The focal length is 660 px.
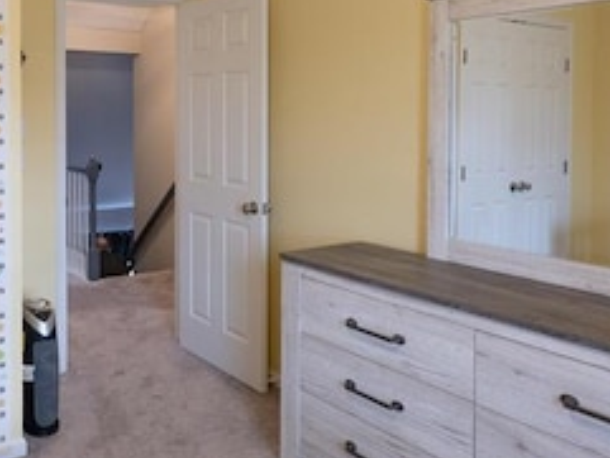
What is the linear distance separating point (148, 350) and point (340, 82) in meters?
1.93

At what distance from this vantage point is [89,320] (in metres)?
4.32

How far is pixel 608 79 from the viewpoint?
225cm

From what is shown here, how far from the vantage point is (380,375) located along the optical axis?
7.68 ft

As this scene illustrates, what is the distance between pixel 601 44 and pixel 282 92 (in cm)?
150

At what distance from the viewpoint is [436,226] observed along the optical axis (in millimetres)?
2674

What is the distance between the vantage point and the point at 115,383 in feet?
11.1

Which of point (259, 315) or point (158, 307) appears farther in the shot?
point (158, 307)

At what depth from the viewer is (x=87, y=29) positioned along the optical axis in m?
6.29

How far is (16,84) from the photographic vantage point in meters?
2.39

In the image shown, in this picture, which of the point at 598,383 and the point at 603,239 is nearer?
the point at 598,383

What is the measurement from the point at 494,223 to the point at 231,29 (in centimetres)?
158

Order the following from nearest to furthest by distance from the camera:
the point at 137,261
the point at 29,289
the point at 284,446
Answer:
the point at 284,446, the point at 29,289, the point at 137,261

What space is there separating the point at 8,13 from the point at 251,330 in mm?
1912

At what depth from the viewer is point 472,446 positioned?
214 cm

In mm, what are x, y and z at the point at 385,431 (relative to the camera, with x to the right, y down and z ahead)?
(226, 641, 2358)

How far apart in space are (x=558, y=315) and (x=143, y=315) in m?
3.07

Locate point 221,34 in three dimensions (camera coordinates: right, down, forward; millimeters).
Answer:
(-447, -1016, 3317)

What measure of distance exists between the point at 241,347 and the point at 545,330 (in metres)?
1.85

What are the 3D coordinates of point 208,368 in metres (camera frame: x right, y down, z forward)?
(-0.56, 0.74, 3.67)

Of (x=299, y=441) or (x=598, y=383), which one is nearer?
(x=598, y=383)

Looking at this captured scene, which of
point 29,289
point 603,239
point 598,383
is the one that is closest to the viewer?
point 598,383

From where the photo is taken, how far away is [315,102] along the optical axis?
316cm
